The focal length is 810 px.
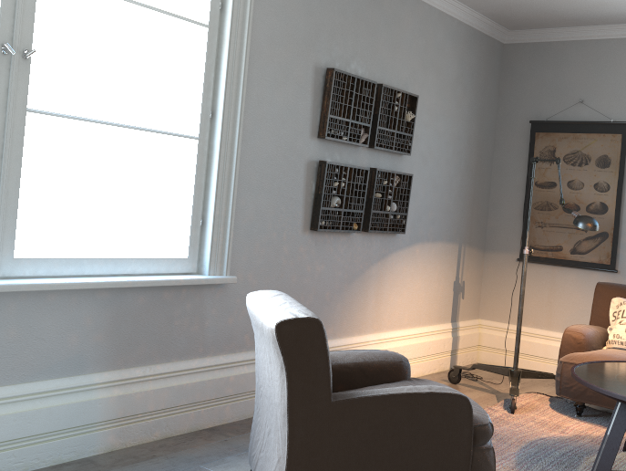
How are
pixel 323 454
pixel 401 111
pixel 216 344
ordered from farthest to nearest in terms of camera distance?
pixel 401 111, pixel 216 344, pixel 323 454

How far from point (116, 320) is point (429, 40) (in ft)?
10.4

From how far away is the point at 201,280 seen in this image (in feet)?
13.1

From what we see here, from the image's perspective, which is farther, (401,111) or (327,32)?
(401,111)

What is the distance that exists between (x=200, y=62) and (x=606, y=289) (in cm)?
321

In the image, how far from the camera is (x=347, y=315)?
5.17 meters

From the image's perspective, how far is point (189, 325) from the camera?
13.2ft

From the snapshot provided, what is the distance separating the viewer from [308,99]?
182 inches

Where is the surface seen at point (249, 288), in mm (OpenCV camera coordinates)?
(-344, 287, 4375)

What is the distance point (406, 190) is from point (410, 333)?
106 centimetres

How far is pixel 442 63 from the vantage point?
5859mm

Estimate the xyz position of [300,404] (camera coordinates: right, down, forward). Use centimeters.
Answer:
(-4, 59, 284)

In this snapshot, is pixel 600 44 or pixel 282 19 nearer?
pixel 282 19

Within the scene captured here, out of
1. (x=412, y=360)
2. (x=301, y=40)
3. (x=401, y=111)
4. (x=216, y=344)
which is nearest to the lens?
(x=216, y=344)

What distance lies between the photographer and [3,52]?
123 inches

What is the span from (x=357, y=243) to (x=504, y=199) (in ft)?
6.48

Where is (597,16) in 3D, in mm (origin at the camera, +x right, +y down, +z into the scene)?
(2092, -1605, 5881)

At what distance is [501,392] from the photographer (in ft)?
18.5

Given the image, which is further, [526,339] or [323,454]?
[526,339]

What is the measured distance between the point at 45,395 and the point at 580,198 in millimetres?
4372

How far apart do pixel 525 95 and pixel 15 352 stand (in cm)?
468

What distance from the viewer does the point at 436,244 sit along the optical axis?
6.05m

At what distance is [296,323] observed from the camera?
2825 millimetres
